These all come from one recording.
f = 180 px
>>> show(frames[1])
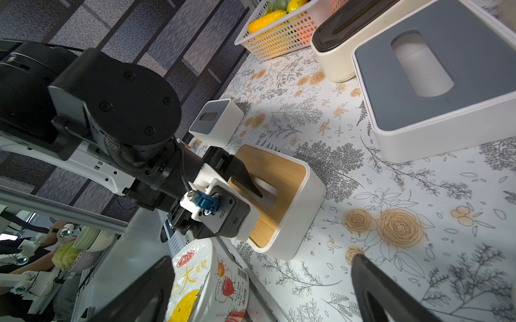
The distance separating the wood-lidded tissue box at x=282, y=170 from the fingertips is 0.170 metres.
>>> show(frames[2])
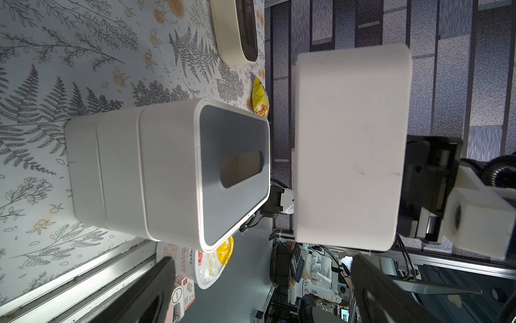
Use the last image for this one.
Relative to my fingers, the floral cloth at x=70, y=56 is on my left.
